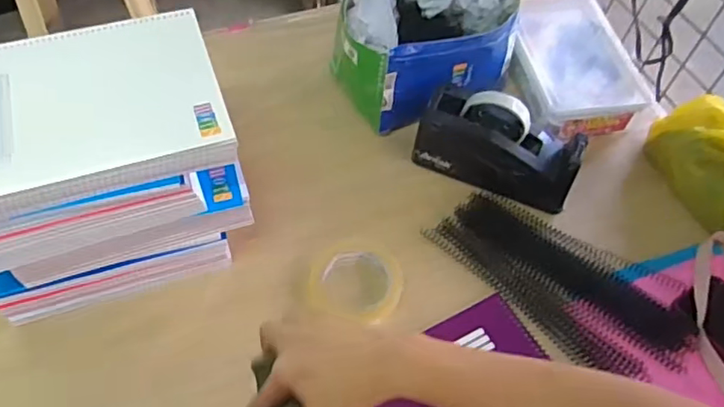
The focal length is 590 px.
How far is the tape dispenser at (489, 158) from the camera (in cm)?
72.7
